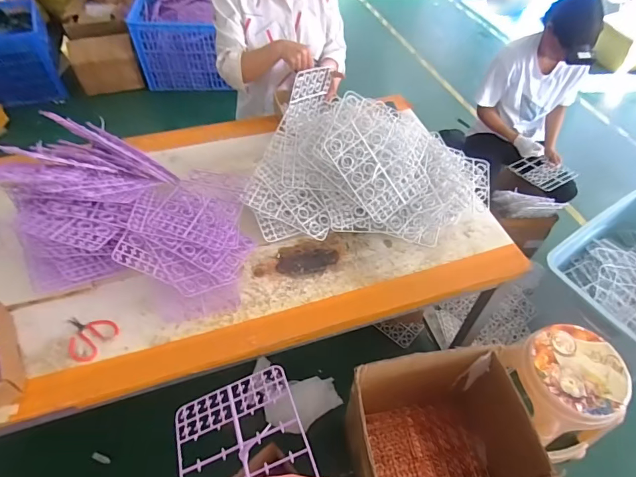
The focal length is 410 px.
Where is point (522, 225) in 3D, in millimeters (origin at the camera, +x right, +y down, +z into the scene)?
(854, -52, 1688)

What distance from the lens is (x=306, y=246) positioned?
1016 mm

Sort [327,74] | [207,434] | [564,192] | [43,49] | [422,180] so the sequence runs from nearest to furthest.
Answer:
[207,434] → [422,180] → [327,74] → [564,192] → [43,49]

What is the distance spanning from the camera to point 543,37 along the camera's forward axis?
56.14 inches

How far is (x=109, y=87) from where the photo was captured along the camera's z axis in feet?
7.54

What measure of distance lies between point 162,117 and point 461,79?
1718 millimetres

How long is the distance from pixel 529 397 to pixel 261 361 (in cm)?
84.4

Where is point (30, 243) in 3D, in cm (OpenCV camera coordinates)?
(-58.0, 1.1, 87.1)

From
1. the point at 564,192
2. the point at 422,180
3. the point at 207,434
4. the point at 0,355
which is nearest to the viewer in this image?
the point at 207,434

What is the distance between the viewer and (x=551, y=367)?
105.5 centimetres

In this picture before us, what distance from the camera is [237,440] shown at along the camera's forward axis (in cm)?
55.0

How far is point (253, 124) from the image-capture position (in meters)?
1.38

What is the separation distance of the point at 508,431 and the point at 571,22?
1.23 m

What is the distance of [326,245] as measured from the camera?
40.00 inches

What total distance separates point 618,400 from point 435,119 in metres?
1.85

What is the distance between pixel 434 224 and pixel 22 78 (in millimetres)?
2138

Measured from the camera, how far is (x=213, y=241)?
2.961 ft

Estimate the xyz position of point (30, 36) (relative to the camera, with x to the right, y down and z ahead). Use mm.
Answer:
(-1361, -956, 2098)

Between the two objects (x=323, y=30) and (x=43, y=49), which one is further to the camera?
(x=43, y=49)

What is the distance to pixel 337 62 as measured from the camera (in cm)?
138.5

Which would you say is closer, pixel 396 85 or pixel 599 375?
pixel 599 375

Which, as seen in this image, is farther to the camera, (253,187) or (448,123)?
(448,123)

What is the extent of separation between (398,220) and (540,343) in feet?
1.80
